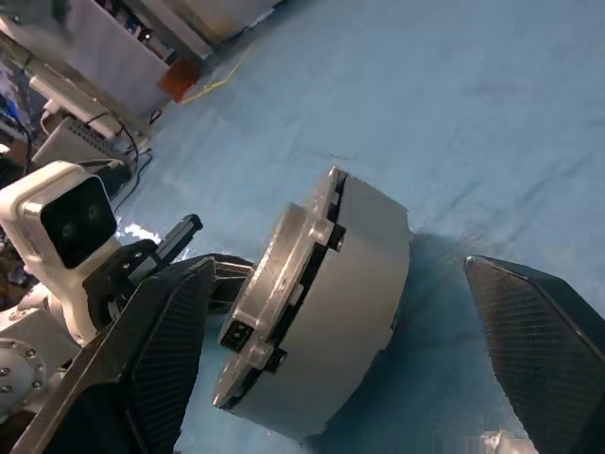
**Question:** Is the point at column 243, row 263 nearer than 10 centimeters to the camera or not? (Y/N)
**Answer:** N

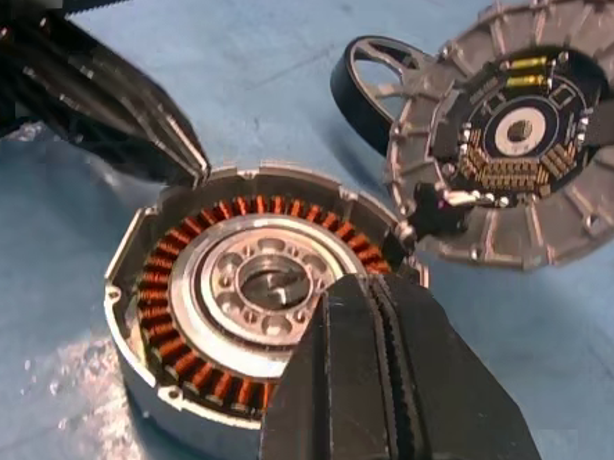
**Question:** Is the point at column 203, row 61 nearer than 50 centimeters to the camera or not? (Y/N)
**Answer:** Y

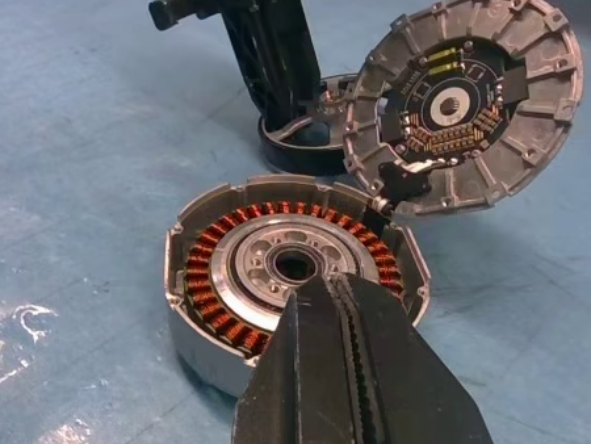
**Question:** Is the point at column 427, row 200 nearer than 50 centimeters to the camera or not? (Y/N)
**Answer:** Y

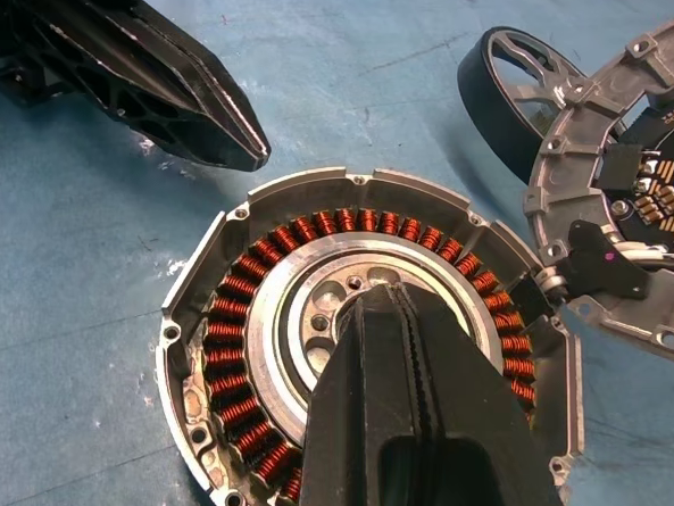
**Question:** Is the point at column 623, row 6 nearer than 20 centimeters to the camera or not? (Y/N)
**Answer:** N

